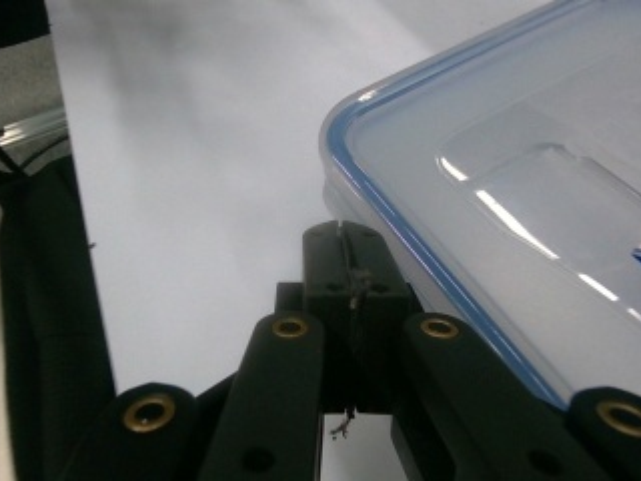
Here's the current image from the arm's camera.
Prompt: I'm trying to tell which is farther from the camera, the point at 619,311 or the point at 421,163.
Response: the point at 421,163

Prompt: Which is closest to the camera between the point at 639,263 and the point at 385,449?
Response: the point at 385,449

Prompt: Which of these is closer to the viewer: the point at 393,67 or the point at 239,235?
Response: the point at 239,235

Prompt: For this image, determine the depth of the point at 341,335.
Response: 7.7 cm

